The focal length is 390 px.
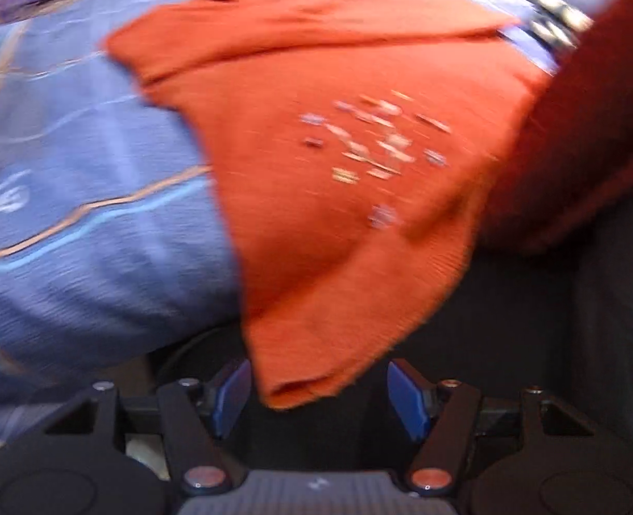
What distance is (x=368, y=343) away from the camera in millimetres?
183

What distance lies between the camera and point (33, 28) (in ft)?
1.368

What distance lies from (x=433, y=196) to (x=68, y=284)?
0.223 metres

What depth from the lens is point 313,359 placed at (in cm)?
17.9

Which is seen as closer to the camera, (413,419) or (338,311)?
(413,419)

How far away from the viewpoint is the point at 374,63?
0.340m

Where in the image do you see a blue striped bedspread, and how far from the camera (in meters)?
(80, 228), 0.207 meters

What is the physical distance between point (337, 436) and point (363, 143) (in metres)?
0.181

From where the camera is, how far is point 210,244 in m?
0.209

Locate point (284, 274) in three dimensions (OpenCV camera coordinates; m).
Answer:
(-0.017, 0.009, 0.208)

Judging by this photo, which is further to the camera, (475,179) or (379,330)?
(475,179)

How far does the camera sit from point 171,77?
12.03 inches

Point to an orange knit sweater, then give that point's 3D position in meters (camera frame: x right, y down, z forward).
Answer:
[340,172], at (0.014, -0.052, 0.231)

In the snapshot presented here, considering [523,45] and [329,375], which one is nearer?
[329,375]

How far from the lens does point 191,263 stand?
0.206 metres

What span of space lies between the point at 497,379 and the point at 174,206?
20.6cm

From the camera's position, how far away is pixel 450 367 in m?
0.179

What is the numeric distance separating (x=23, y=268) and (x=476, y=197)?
28.8 centimetres

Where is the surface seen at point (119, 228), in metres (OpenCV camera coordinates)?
(-0.117, -0.018, 0.209)
